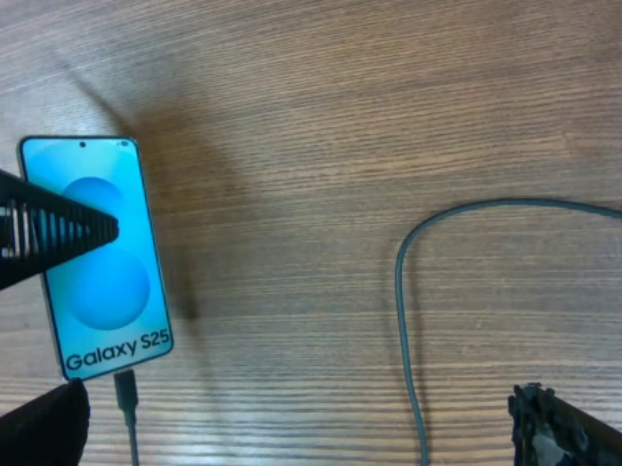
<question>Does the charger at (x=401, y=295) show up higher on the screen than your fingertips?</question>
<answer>yes</answer>
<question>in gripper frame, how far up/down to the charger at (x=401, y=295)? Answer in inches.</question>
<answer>2.9 in down</answer>
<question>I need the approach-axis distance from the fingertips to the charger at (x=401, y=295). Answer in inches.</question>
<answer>about 6.6 in</answer>
